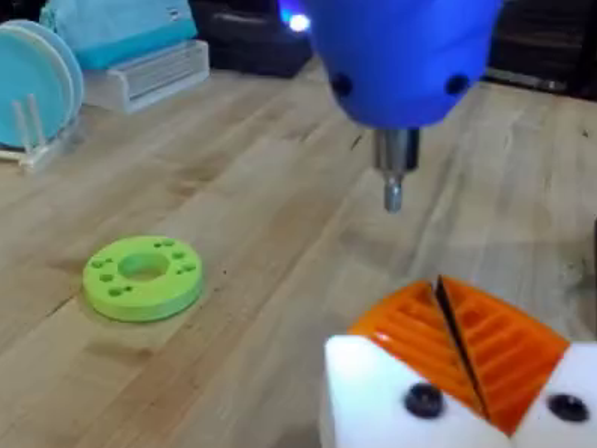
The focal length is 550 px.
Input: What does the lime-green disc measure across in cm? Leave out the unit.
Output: 8.7
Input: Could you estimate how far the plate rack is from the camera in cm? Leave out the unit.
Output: 56.6
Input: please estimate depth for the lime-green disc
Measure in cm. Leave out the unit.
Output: 43.7
